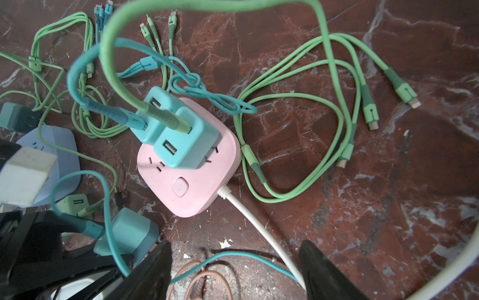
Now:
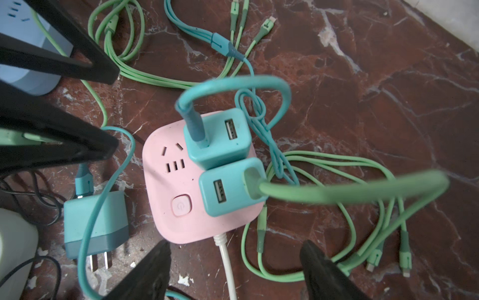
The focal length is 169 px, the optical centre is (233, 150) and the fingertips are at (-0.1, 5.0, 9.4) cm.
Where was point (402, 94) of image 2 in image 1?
out of view
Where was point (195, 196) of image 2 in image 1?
[186, 174]
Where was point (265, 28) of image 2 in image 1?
[171, 23]
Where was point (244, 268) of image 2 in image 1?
[263, 204]
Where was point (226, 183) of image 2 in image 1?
[170, 138]
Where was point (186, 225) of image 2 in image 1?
[191, 198]
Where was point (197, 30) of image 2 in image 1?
[131, 68]
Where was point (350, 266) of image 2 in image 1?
[348, 138]
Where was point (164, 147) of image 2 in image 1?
[149, 158]
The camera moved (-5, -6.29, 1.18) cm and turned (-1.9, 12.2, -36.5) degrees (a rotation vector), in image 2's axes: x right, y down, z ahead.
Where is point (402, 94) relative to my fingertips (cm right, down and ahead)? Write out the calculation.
Same point in image 1: out of view, so can't triangulate
Depth by eye ≈ 19.2 cm
Right of the camera ≈ 19.3 cm
Down from the camera ≈ -6.0 cm
From the fingertips = (right, down, depth) - fingertips = (19.3, -6.0, 19.2) - (-0.1, 5.0, 9.4) = (19.4, -11.0, 9.8) cm
Between the fingers? no
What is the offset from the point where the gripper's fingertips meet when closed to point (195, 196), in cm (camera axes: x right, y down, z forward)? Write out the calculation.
Same point in image 1: (186, 174)
Lens distortion: small
With the camera's turn undone = (186, 174) rotated by (1.9, -12.2, 36.5) degrees = (143, 123)
Shift in y = 123 - 196 = -73 px
Pixels from centre = 123 - 150 = -27 px
Depth = (focal length × move down - pixels from centre × move ahead) / shift = (169 × (-6.29) - (-27) × 1.18) / (-73) = (-1063.01 - (-31.86)) / (-73) = -1031.15 / (-73) = 14.1 cm
Right of the camera ≈ -3.2 cm
Down from the camera ≈ 3.6 cm
From the fingertips = (right, down, depth) - fingertips = (-3.2, 3.6, 14.1) - (-0.1, 5.0, 9.4) = (-3.1, -1.4, 4.7) cm
Between the fingers? no
